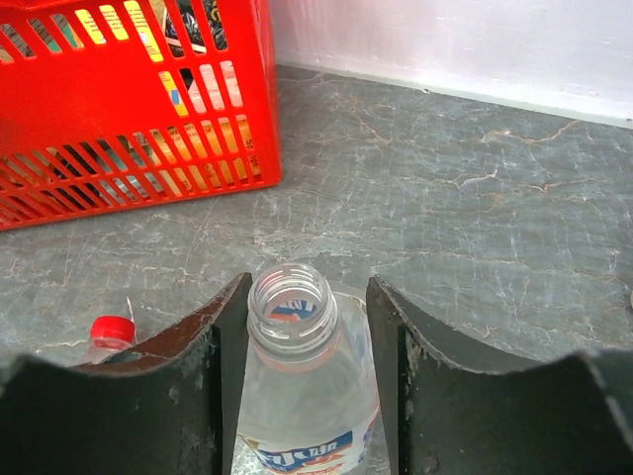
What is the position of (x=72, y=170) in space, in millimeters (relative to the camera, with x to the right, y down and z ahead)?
(-229, -65, 364)

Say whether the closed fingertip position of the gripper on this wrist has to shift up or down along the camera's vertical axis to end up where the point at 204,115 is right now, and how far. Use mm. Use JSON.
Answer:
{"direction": "up", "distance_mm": 116}

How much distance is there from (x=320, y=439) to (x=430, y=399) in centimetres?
9.6

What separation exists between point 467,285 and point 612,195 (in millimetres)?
169

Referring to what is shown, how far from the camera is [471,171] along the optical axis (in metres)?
0.39

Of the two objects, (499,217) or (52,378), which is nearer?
(52,378)

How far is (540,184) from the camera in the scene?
370 mm

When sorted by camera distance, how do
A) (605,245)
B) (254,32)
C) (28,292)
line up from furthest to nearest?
(28,292) → (605,245) → (254,32)

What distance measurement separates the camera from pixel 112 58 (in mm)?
258

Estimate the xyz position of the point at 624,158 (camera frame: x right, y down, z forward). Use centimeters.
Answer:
(30.2, -7.8, 37.4)

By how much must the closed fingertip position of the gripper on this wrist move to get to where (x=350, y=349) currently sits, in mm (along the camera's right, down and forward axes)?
(17, 28, 9)

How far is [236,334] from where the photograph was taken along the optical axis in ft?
0.38

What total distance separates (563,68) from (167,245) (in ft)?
1.50

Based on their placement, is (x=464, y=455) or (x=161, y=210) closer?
(x=464, y=455)

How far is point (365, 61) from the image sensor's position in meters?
0.51

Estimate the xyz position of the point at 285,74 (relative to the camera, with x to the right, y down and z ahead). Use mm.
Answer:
(-40, -222, 522)

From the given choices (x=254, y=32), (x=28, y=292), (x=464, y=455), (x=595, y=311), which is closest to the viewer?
(x=464, y=455)

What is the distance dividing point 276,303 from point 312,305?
0.046ft

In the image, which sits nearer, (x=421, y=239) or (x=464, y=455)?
(x=464, y=455)

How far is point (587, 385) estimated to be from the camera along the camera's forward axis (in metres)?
0.04

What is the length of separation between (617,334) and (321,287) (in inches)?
10.44

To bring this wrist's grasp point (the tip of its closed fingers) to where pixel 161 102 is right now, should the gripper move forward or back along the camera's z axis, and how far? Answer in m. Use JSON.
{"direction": "forward", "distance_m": 0.145}

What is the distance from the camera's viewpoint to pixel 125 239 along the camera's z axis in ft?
1.31

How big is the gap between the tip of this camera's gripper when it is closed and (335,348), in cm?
2.8

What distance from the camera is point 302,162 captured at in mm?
427

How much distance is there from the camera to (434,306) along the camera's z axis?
31.8cm

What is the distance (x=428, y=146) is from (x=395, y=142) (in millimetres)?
36
